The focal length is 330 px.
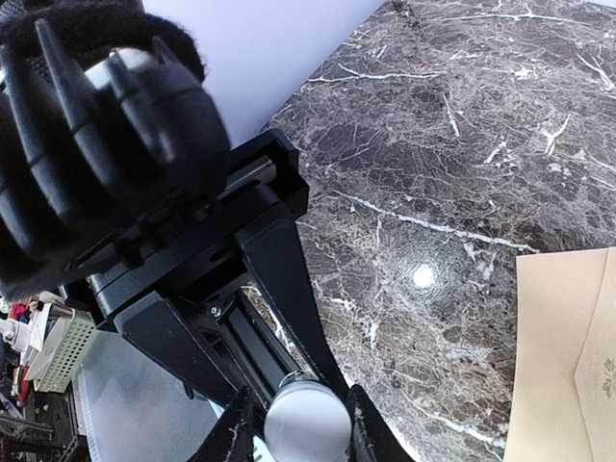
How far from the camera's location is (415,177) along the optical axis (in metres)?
0.362

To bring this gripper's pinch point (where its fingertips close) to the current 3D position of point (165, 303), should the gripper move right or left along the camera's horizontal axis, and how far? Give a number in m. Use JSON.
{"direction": "left", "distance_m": 0.041}

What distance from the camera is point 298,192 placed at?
0.129 meters

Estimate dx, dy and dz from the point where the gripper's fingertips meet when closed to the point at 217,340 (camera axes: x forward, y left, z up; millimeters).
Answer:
(38, 35, 6)

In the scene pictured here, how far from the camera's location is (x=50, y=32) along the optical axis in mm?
24

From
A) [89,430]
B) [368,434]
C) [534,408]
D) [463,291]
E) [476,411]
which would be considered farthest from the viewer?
[89,430]

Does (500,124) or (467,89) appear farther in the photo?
(467,89)

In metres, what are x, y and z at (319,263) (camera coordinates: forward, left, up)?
(0.386, -0.024, -0.037)

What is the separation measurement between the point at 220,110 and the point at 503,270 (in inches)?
21.30

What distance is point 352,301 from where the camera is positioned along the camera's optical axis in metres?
0.337

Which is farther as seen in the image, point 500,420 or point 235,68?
point 235,68

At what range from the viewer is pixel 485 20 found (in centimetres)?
41.0

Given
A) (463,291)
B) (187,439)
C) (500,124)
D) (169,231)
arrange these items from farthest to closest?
(187,439), (500,124), (463,291), (169,231)

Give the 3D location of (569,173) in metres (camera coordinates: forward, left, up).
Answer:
(0.251, -0.272, 0.058)

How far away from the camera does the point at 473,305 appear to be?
0.263 metres

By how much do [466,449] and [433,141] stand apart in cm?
33.3

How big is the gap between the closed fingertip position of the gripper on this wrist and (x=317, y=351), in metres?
0.017

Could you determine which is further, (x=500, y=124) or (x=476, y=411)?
(x=500, y=124)

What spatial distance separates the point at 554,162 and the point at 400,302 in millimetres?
221

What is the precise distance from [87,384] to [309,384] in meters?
0.738

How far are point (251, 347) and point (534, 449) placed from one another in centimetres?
31.9

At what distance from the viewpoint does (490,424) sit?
20.5 cm

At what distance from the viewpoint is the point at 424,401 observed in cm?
24.6

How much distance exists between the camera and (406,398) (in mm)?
257

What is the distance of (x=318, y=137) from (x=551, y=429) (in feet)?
1.564

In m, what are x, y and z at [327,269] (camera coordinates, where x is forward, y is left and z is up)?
(0.375, -0.033, -0.042)

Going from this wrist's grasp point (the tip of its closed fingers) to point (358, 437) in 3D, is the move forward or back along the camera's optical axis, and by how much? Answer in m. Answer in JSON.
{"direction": "back", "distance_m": 0.023}
